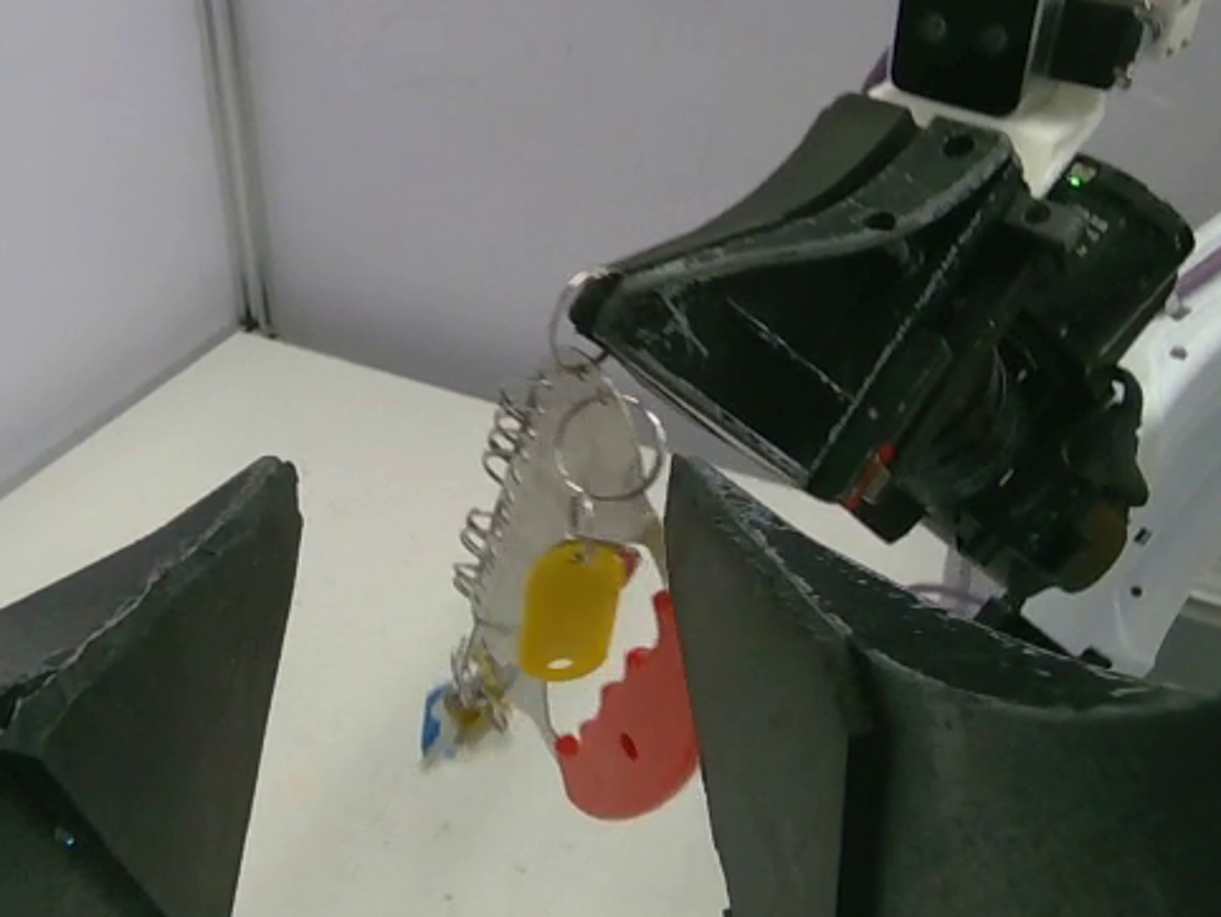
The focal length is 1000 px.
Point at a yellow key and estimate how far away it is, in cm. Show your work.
Pixel: (571, 591)
Edge pixels: (526, 600), (614, 623)
Size in pixels = sqrt((614 - 526)^2 + (623 - 600)^2) = 91 px
Real size: about 2.0 cm
Depth = focal length * real size / size in pixels = 1000 * 2.0 / 91 = 22.0 cm
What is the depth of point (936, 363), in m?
0.243
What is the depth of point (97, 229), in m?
0.879
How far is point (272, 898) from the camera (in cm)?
53.0
